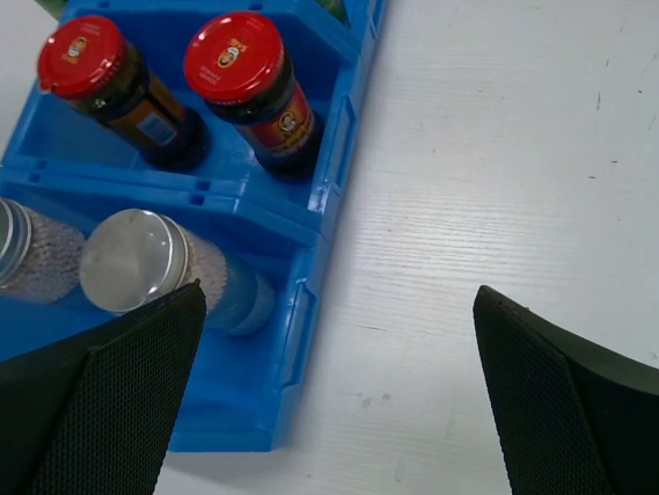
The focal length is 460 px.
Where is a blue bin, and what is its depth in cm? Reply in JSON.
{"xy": [70, 170], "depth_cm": 31.9}
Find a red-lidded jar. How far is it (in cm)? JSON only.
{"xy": [239, 70], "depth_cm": 28.0}
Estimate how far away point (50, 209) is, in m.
0.357
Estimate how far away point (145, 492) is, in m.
0.110
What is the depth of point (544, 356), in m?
0.093
